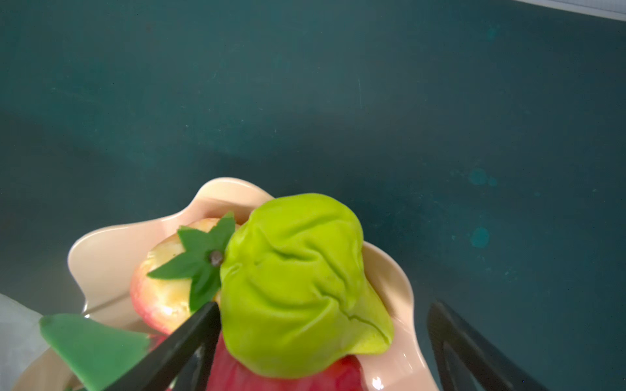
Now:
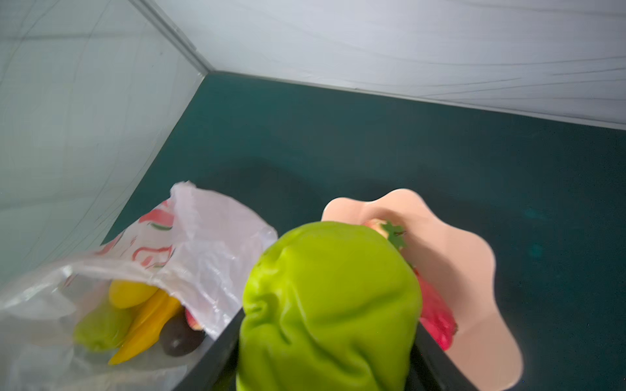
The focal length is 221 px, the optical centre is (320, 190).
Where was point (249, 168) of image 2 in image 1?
out of view
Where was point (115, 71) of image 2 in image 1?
out of view
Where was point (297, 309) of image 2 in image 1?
moved
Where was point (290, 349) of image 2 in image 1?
moved
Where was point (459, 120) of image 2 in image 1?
out of view
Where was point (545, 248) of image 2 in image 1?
[496, 228]
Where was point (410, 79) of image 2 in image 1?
out of view
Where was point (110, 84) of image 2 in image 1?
out of view
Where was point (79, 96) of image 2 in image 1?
out of view
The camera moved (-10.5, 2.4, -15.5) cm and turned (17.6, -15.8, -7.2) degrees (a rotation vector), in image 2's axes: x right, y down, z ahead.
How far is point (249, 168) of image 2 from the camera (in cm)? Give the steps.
In image 1: out of view, so can't triangulate
Depth ≈ 48.4 cm
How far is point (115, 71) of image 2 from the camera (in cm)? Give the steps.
In image 1: out of view, so can't triangulate
Depth ≈ 54.5 cm
